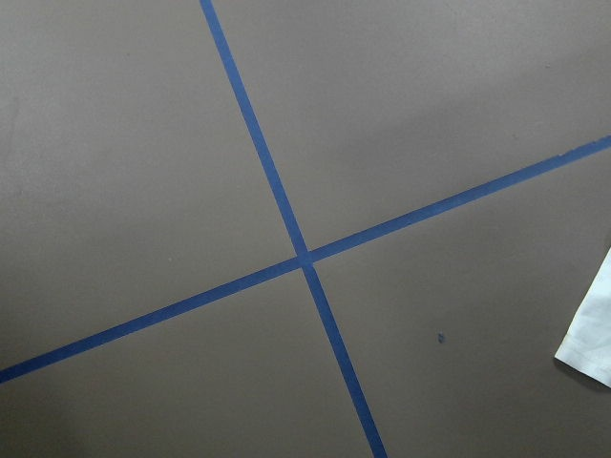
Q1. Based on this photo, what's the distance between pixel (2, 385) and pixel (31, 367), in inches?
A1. 1.1 inches

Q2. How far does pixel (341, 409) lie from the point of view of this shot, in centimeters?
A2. 35.4 centimeters

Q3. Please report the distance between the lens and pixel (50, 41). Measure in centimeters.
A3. 40.5 centimeters

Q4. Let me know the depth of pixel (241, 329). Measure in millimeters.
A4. 365 millimeters

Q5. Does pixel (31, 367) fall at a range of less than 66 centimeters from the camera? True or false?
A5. true

